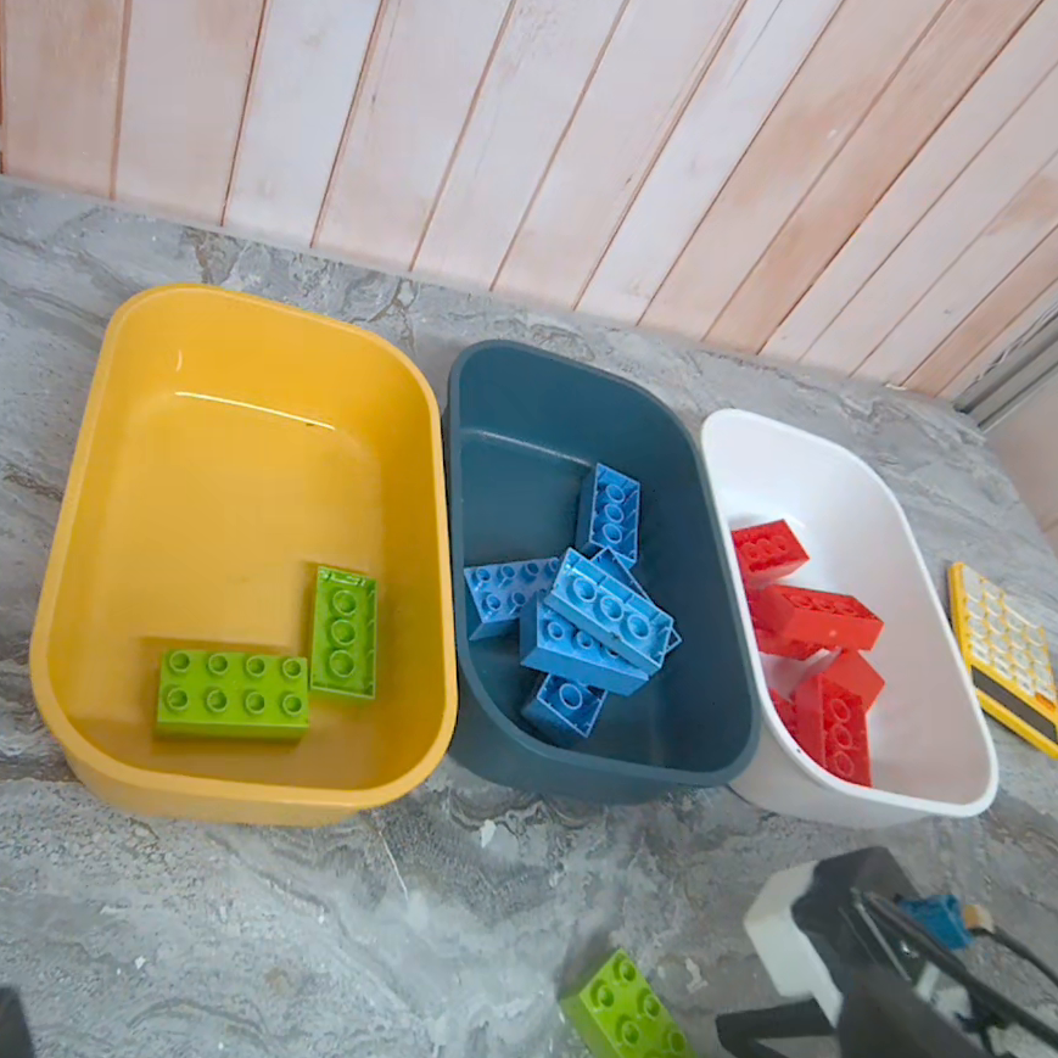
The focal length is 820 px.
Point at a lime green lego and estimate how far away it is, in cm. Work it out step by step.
Position in the image: (228, 694)
Endpoints: (158, 691), (308, 697)
Span in the image = √((308 - 158)² + (697 - 691)²) = 150 px
Physical span ≈ 6.3 cm
Depth = focal length · physical span / span in the image = 820 · 6.3 / 150 = 34.4 cm
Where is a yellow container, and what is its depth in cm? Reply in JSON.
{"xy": [259, 440], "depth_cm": 45.3}
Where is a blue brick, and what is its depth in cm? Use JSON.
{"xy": [560, 648], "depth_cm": 40.3}
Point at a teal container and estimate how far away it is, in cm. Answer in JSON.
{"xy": [544, 415], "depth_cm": 52.0}
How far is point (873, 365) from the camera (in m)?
0.805
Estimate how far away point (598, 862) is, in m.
0.403
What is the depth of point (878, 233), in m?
0.682
